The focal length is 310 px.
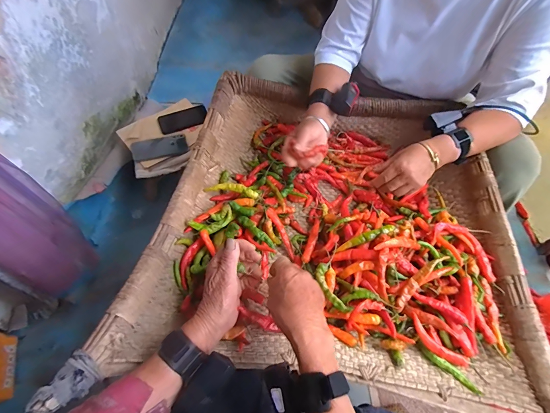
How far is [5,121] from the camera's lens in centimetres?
64.9

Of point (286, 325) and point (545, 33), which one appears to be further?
point (545, 33)

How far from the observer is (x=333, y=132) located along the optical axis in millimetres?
768

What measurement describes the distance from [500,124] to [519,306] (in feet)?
1.117

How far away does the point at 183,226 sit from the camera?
52.6 centimetres

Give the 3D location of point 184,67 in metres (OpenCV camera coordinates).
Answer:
(-0.443, -0.680, 1.515)

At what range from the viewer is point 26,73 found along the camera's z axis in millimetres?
697

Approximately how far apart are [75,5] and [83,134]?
351 mm

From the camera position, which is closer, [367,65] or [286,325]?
[286,325]

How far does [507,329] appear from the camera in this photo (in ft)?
1.655

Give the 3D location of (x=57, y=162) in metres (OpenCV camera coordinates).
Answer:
(-0.565, -0.113, 0.801)

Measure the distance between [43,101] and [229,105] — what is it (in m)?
0.464

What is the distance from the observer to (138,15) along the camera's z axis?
1.282 metres

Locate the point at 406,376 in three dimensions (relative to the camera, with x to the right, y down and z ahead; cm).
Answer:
(19.5, 25.4, 46.1)

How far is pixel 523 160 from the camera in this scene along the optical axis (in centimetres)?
62.1

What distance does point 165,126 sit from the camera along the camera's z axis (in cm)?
101.8

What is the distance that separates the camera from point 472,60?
632 millimetres

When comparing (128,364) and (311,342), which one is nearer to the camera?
(311,342)

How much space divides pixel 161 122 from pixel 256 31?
0.992 metres

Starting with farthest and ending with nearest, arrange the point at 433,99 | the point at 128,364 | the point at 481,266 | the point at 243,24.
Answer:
the point at 243,24
the point at 433,99
the point at 481,266
the point at 128,364

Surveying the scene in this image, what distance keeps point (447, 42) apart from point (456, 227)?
376mm

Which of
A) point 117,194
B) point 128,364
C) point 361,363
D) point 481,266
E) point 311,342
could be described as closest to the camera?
point 311,342

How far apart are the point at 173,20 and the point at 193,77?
436 millimetres
